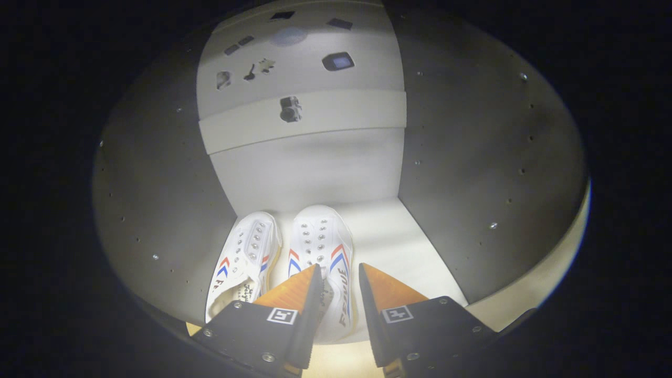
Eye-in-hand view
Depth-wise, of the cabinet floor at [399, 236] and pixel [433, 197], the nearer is pixel [433, 197].
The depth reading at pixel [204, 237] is 199 mm.
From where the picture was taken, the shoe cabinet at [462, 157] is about 145 mm away.
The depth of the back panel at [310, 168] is 285 mm.
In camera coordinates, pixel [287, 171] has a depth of 283 mm.
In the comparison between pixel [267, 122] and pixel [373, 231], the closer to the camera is pixel [267, 122].
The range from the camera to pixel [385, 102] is 224 mm.
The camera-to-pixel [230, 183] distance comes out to 278 mm.
